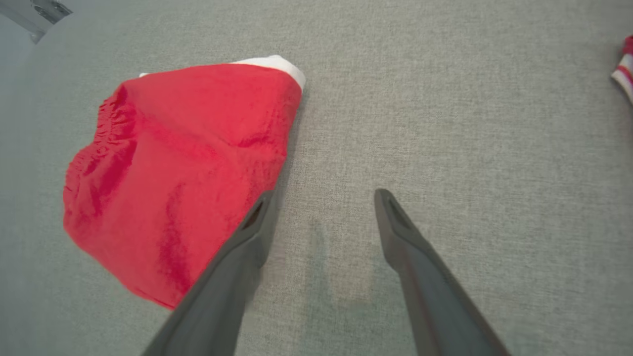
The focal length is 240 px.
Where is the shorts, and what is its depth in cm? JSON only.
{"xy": [182, 162], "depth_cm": 15.6}
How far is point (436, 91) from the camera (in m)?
0.171
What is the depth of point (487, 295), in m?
0.136
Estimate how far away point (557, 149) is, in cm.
14.4
